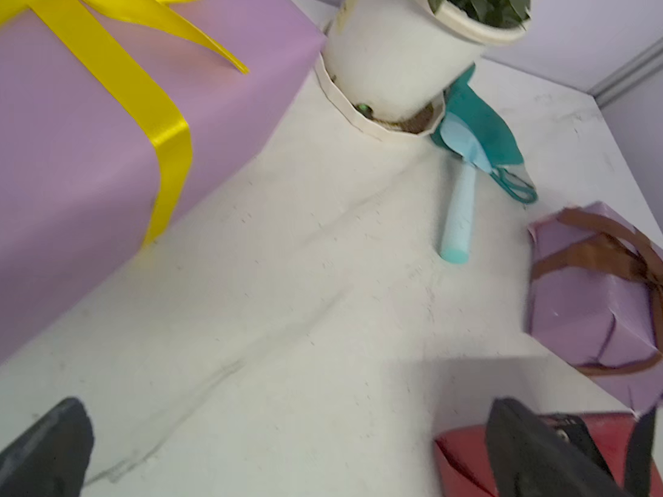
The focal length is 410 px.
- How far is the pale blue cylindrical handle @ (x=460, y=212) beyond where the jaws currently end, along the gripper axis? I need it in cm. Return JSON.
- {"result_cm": 28.6}
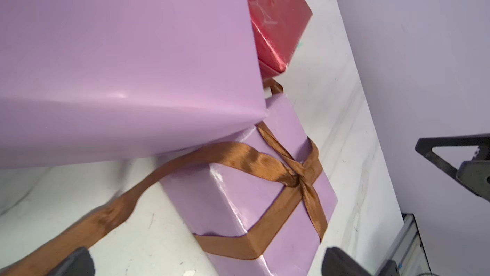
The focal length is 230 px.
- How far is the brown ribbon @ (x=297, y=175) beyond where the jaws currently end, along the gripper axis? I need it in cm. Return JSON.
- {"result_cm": 11.5}
